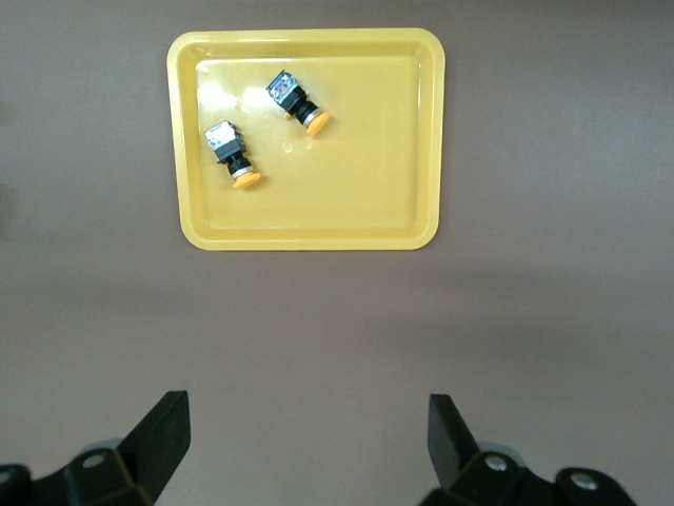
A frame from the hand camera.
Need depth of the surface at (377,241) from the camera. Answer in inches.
21.2 inches
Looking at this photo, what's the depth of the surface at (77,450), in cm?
63.8 centimeters
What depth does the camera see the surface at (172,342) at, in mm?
595 millimeters
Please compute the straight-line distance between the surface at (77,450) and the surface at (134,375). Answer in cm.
16.8 centimeters
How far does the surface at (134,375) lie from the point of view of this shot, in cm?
60.8 centimeters
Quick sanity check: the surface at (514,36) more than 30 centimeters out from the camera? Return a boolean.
True
